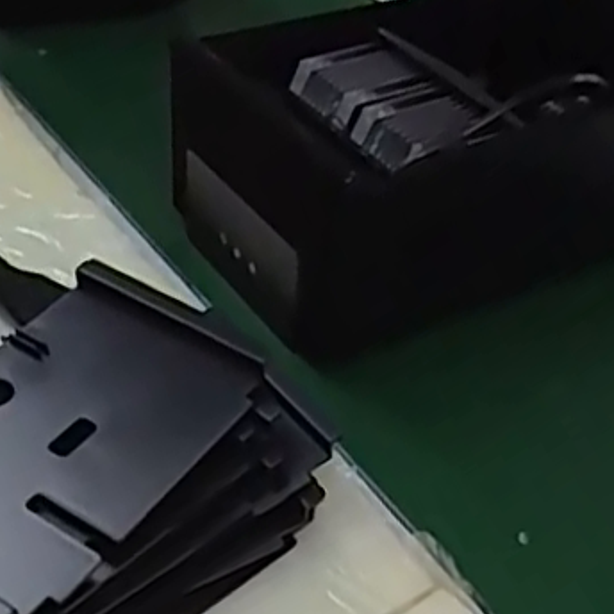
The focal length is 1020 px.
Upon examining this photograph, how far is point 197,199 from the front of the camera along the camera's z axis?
2.220 feet

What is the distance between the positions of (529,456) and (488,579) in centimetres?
9.3

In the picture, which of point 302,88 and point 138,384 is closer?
point 138,384

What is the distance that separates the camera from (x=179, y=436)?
18.08 inches

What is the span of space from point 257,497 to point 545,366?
306mm

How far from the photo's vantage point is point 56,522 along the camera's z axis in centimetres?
42.7

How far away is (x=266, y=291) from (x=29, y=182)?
22.6 centimetres

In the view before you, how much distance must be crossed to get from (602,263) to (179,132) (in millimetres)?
304

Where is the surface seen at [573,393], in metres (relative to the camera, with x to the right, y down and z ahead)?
(0.191, 0.062, 0.726)

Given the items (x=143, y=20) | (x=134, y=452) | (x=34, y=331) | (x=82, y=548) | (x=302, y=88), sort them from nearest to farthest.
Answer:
(x=82, y=548) → (x=134, y=452) → (x=34, y=331) → (x=302, y=88) → (x=143, y=20)

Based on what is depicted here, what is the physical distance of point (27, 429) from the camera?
0.46 meters

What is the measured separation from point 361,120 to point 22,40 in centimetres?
47.7

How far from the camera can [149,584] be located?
44.5cm

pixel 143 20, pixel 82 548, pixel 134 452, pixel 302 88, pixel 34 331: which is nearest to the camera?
pixel 82 548

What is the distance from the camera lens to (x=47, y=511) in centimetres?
42.9

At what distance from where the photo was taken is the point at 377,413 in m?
0.67

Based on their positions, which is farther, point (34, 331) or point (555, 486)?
point (555, 486)

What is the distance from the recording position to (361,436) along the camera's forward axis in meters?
0.67

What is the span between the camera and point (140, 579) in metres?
0.44

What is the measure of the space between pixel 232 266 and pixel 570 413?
0.875ft

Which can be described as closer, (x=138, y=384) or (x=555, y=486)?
(x=138, y=384)

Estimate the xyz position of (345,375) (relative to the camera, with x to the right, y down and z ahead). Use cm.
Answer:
(2.5, 4.4, 65.4)

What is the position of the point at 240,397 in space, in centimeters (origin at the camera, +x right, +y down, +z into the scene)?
(-3.1, 4.2, 47.7)
